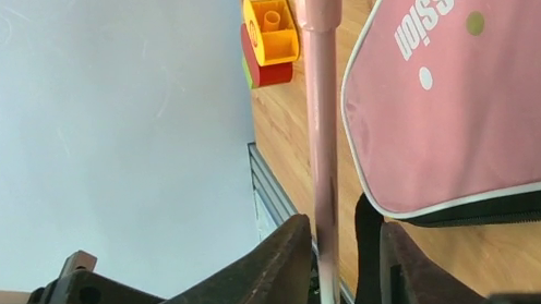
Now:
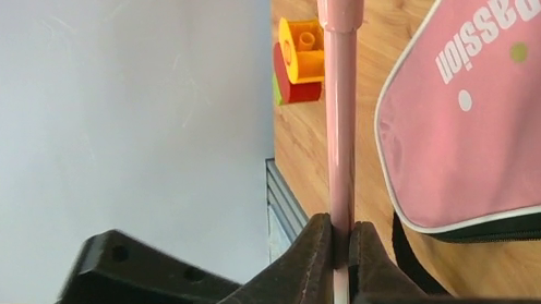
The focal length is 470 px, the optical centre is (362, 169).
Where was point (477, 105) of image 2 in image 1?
[437, 82]
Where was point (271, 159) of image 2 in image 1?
[252, 143]
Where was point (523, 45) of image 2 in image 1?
[479, 15]
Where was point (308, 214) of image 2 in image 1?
[291, 199]
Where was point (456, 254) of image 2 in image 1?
[431, 239]
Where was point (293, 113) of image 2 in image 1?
[269, 96]
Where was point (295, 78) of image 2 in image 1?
[262, 60]
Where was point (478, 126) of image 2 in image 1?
[440, 106]
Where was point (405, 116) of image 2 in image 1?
[369, 96]
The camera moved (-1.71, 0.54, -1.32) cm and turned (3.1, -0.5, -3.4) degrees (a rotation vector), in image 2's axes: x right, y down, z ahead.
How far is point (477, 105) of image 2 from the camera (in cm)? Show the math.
In image 1: (437, 82)
Lens distortion: small
With the camera's turn undone = (437, 82) rotated by (-3.1, 0.5, 3.4) degrees = (445, 113)
Parallax in x = 445 - 477 = -32 px
Pixels from centre = 445 - 362 = 83 px
Depth = (focal length * move right - pixels from centre * move ahead) / parallax = (470 * (-1.71) - 83 * (-1.32)) / (-32) = (-803.7 - (-109.56)) / (-32) = -694.14 / (-32) = 21.7 cm
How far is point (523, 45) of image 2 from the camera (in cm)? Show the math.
In image 1: (479, 15)
Lens distortion: small
With the camera's turn undone = (479, 15) rotated by (-3.1, 0.5, 3.4) degrees = (490, 50)
Parallax in x = 490 - 523 = -33 px
Pixels from centre = 490 - 362 = 128 px
Depth = (focal length * move right - pixels from centre * move ahead) / parallax = (470 * (-1.71) - 128 * (-1.32)) / (-33) = (-803.7 - (-168.96)) / (-33) = -634.74 / (-33) = 19.2 cm
